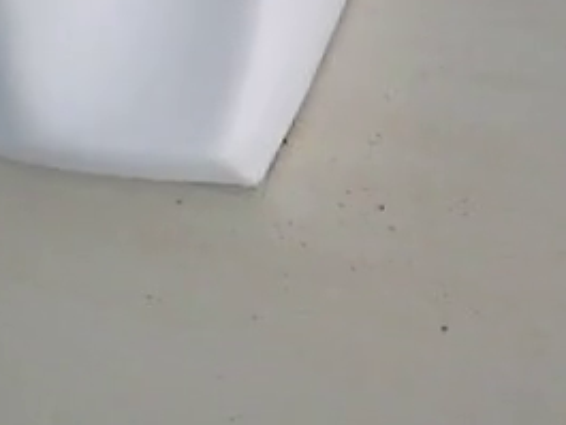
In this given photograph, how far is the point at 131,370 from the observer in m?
0.34

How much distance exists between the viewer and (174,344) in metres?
0.34

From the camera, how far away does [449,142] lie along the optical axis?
13.16 inches

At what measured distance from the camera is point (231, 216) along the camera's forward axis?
0.35m

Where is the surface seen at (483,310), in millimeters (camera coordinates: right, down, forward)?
(60, 29, 308)

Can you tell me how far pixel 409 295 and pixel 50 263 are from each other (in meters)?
0.12

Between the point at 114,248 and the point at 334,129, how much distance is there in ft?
0.27

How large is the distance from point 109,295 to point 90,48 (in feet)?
0.27

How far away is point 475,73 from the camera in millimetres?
341

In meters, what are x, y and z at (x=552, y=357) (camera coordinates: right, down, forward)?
(0.077, 0.042, 0.296)

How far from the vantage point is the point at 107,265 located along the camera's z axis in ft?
1.17

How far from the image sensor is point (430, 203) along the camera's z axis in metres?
0.33

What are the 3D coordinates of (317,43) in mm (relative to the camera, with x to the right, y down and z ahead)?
(12, -57, 359)

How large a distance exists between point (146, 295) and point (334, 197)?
6.9 cm

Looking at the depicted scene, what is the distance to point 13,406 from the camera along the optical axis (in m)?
0.35

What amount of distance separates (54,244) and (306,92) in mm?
100

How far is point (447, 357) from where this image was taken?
30.6 cm

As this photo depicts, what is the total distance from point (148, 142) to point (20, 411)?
97mm
